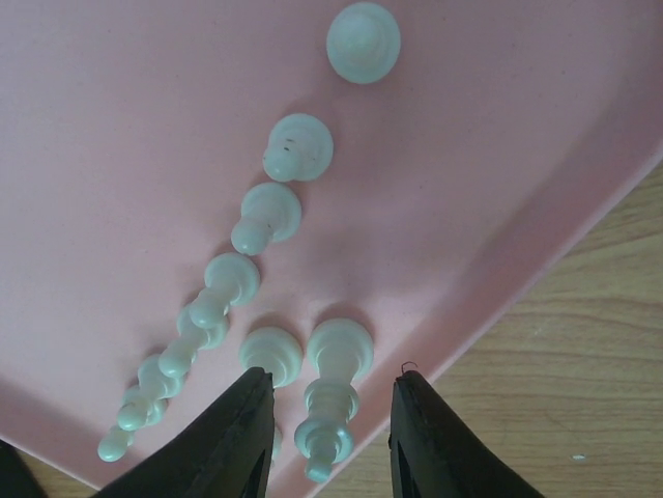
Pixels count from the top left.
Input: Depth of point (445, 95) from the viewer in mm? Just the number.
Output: 92
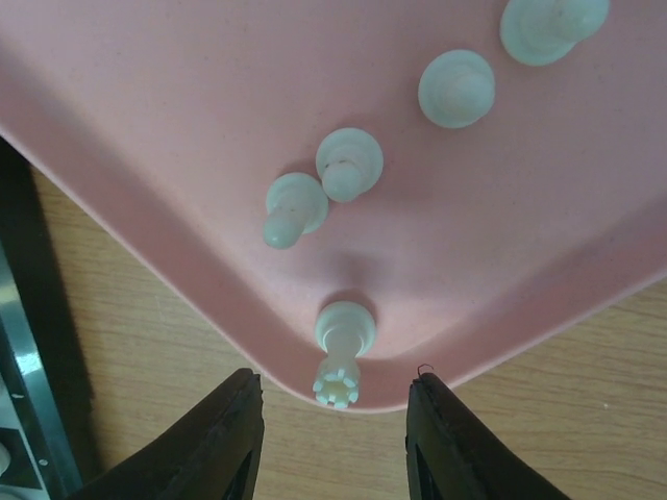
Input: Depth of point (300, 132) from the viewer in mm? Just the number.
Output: 98
